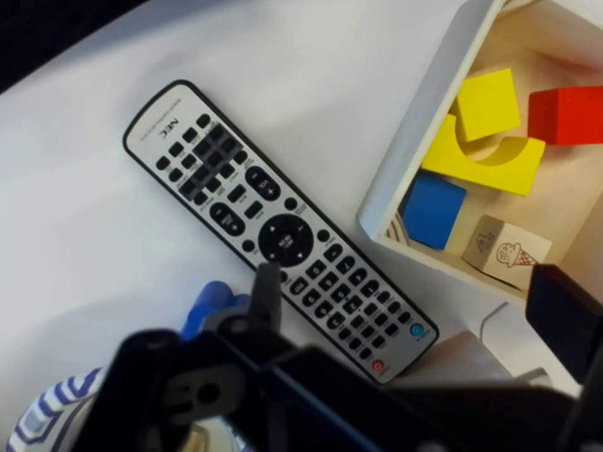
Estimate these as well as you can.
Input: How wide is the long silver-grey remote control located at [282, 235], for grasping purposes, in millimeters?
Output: 47 millimeters
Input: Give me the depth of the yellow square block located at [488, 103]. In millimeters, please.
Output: 233 millimeters.
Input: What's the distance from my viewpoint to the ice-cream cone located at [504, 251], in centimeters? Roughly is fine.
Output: Around 25 centimeters.
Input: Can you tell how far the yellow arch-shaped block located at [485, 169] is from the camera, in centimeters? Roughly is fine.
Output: Roughly 24 centimeters from the viewpoint.
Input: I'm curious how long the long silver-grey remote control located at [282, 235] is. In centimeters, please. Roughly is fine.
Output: Around 20 centimeters long.
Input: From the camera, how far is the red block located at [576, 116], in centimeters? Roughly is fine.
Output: Roughly 24 centimeters from the viewpoint.
